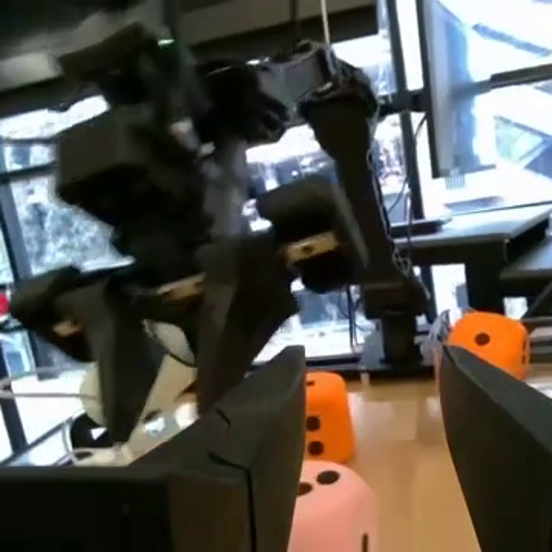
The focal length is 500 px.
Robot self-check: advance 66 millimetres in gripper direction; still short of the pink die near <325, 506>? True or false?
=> true
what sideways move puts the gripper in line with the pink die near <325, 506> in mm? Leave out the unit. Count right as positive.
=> -8
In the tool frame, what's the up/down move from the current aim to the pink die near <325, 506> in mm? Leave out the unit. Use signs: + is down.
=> 186
